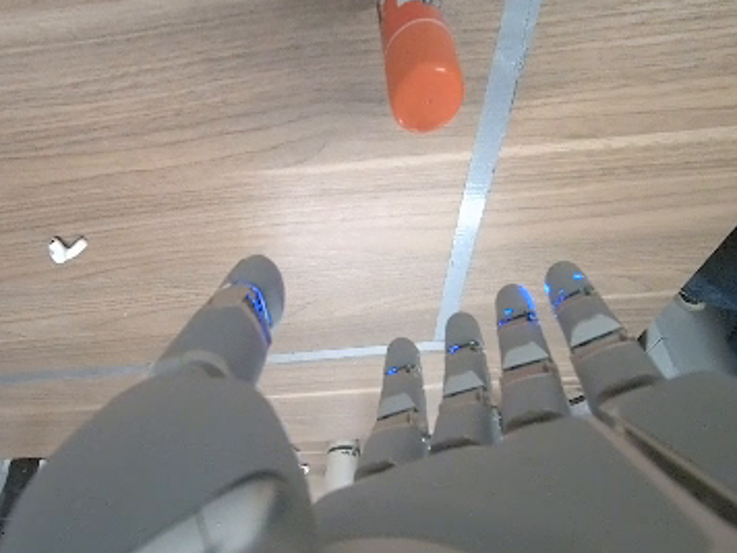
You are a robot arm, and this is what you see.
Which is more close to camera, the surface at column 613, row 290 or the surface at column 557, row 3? the surface at column 557, row 3
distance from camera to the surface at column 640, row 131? 33.0 centimeters
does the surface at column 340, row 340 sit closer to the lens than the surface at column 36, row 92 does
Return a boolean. false
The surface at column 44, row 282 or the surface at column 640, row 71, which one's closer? the surface at column 640, row 71
